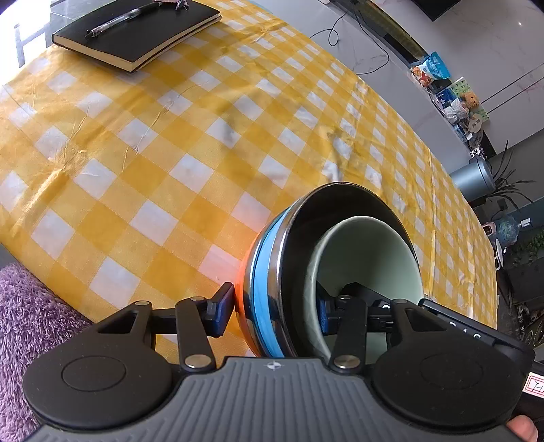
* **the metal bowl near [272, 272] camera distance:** 11.1 centimeters.
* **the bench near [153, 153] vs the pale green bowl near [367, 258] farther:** The bench.
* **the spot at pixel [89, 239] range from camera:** 14.6 centimeters.
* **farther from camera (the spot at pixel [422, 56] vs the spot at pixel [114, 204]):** The spot at pixel [422, 56].
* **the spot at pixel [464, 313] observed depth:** 38.9 centimeters.
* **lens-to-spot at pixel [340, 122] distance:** 34.3 centimeters.
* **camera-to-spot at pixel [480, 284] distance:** 48.0 centimeters.
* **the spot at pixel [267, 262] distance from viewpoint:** 11.6 centimeters.
